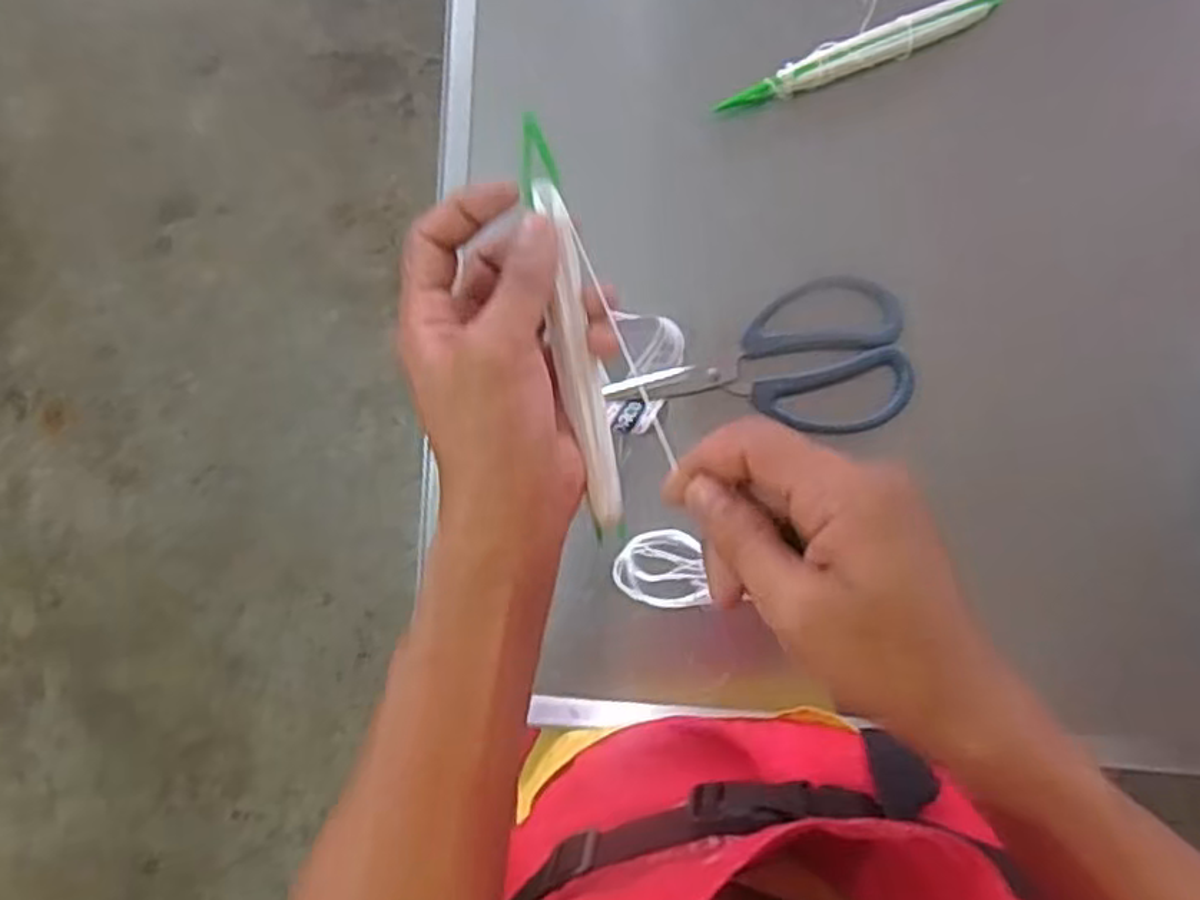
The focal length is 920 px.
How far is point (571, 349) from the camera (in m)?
0.370
